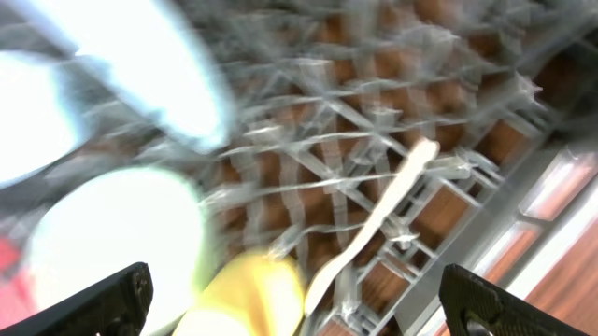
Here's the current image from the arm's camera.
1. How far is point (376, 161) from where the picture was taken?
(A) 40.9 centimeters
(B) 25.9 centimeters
B
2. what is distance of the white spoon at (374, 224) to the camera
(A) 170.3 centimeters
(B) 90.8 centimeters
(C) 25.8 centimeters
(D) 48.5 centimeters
C
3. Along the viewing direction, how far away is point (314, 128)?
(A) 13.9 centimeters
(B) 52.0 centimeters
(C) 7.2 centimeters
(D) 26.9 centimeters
D
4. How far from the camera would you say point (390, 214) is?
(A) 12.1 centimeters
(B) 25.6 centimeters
B
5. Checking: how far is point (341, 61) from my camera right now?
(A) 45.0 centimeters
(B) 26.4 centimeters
B
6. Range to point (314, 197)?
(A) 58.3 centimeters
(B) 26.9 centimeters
B
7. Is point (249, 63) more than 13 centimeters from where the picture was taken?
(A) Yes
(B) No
A
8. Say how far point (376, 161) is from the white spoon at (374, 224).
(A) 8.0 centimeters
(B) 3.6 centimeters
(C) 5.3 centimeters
C
